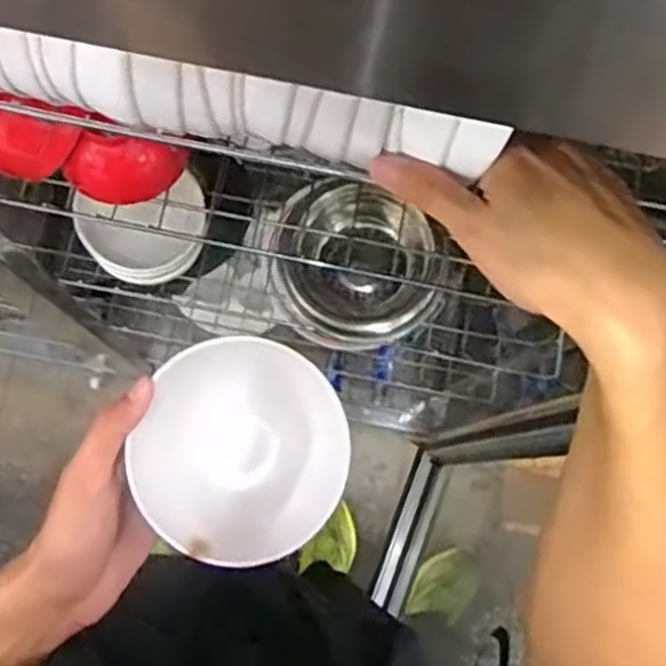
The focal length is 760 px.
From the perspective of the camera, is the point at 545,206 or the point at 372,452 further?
the point at 372,452

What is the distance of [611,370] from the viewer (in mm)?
319

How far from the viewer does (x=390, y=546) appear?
137.5 centimetres

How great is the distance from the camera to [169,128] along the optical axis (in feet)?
1.22

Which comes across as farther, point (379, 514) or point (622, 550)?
point (379, 514)

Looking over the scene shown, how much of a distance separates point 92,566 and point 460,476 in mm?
1046

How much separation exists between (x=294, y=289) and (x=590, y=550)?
0.47 meters

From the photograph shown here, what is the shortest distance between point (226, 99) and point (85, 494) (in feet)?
0.71

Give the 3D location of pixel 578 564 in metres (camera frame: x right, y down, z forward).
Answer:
(0.117, 0.110, 0.379)

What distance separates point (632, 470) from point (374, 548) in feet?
4.09

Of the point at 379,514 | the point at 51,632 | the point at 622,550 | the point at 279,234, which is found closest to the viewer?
the point at 622,550

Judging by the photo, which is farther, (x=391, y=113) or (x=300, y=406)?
(x=300, y=406)

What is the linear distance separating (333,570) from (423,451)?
28.1cm

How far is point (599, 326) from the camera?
0.32 m

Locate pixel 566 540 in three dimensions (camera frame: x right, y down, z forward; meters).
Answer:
(0.113, 0.100, 0.384)

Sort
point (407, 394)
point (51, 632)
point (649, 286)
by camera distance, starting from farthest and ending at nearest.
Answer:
point (407, 394), point (51, 632), point (649, 286)

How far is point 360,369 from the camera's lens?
1.34 meters

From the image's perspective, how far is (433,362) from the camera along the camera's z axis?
127.4 cm

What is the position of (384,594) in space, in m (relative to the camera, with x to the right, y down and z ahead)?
(0.088, 0.447, 1.354)

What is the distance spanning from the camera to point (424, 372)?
4.316 feet

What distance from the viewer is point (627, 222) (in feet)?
1.08

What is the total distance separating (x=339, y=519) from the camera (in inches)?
58.90
